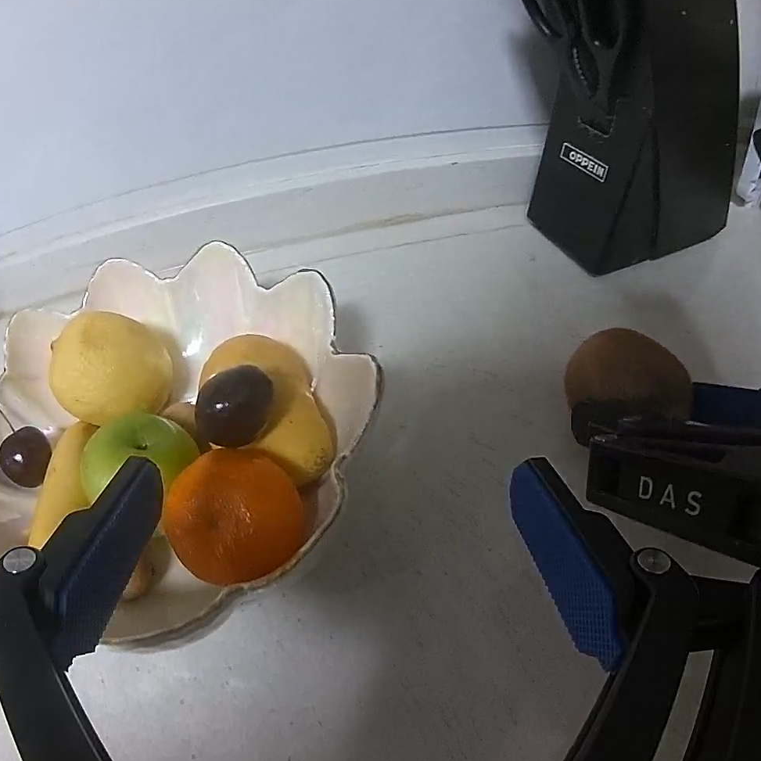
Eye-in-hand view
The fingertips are 7.5 centimeters off the work surface.
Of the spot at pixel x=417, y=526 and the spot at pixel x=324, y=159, the spot at pixel x=324, y=159 is higher.
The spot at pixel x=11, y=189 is 9.3 centimeters above the work surface.
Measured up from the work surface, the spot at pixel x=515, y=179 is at 2.5 centimeters.
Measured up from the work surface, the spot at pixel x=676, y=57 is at 15.4 centimeters.
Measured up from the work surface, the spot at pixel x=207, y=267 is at 5.7 centimeters.
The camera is 19.0 centimeters above the work surface.
